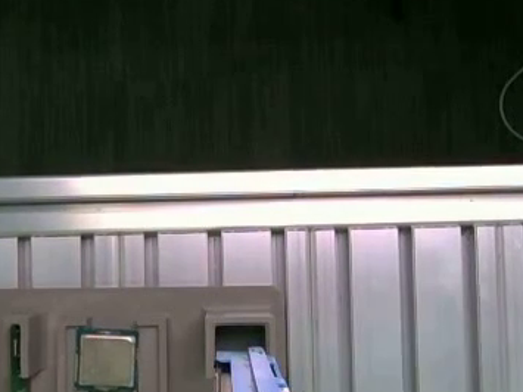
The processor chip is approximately 3.4 cm in width.
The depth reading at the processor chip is 34.0 cm.
